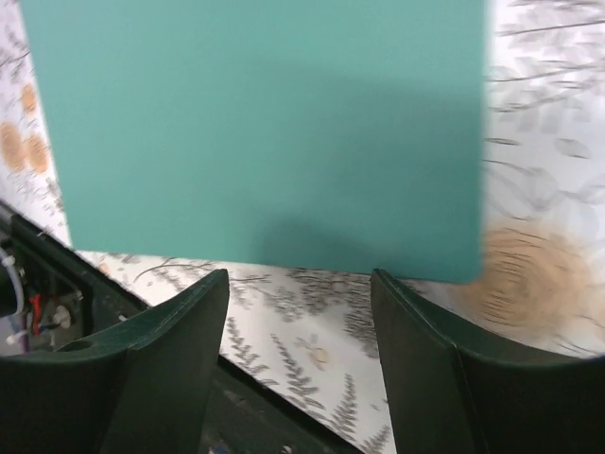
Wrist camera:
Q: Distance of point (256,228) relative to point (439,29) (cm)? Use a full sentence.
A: The direct distance between point (439,29) and point (256,228) works out to 11.0 cm.
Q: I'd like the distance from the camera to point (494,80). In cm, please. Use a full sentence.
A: Measured from the camera, point (494,80) is 11.6 cm away.
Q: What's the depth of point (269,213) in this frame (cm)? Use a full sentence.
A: From the viewpoint of this photo, point (269,213) is 17.4 cm away.
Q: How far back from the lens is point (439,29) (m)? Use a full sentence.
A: Along the camera's viewing axis, point (439,29) is 0.120 m out.
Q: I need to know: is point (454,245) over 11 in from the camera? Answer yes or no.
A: no
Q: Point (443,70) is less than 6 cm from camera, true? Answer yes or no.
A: no
